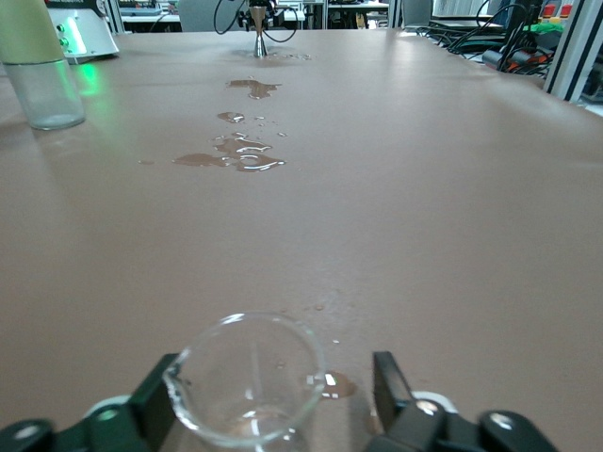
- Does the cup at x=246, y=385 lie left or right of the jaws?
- left
